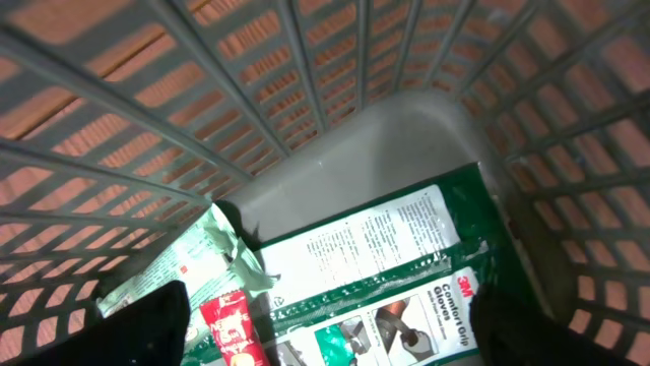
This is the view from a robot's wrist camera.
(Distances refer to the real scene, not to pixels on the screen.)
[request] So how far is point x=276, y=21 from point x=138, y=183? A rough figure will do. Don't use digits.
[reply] eleven centimetres
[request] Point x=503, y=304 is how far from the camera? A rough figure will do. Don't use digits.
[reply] eight centimetres
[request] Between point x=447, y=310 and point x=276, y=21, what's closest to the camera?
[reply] point x=276, y=21
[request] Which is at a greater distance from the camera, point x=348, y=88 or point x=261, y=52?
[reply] point x=348, y=88
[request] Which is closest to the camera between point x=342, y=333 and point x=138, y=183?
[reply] point x=138, y=183
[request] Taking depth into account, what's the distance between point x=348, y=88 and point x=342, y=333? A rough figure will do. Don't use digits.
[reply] eighteen centimetres
